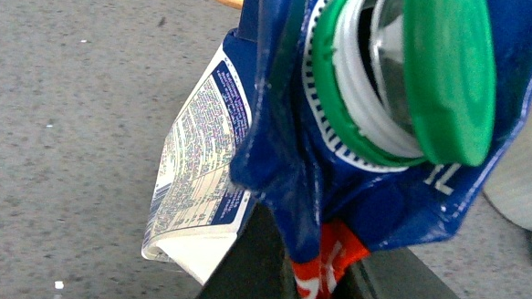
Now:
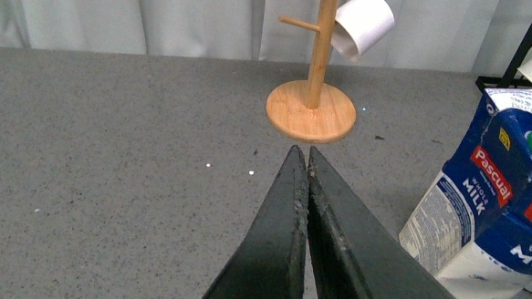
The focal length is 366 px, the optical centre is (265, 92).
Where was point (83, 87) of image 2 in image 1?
out of view
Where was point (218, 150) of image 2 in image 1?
[102, 18]
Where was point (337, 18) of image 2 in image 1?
out of view
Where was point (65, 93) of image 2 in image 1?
out of view
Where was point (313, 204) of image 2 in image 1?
on the gripper
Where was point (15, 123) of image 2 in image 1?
out of view
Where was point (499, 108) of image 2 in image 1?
out of view
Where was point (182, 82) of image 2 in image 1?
out of view
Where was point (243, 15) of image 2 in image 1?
out of view
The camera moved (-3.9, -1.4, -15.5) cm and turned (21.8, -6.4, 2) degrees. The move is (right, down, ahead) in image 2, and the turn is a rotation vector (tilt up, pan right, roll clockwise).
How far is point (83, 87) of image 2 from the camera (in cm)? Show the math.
Same point in image 1: out of view, so can't triangulate
Depth ≈ 55.2 cm
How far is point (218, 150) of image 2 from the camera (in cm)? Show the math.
Same point in image 1: (102, 18)
Lens distortion: small
Without the rotation = (102, 18) rotated by (-21.8, 6.4, -2) degrees = (149, 164)
Parallax in x = 149 - 218 = -69 px
Pixels from centre = 149 - 265 = -116 px
Depth = (focal length × move right - pixels from centre × move ahead) / parallax = (366 × (-3.9) - (-116) × (-15.5)) / (-69) = (-1427.4 - 1798) / (-69) = -3225.4 / (-69) = 46.7 cm
